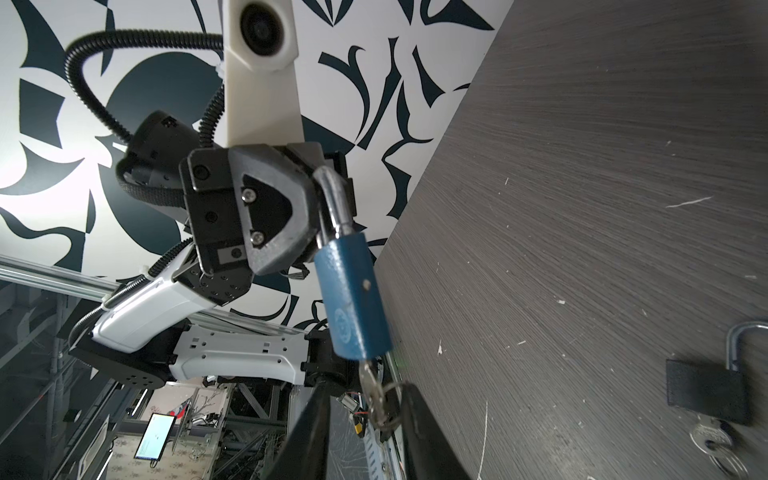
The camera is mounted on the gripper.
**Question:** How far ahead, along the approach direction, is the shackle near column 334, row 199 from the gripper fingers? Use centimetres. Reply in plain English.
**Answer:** 2 cm forward.

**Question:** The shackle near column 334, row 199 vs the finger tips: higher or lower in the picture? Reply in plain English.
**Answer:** The shackle near column 334, row 199 is higher in the picture.

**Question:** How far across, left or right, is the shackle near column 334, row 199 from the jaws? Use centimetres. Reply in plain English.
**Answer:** Estimate: 1 cm left.

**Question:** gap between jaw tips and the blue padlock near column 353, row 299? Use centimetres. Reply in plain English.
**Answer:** roughly 4 cm

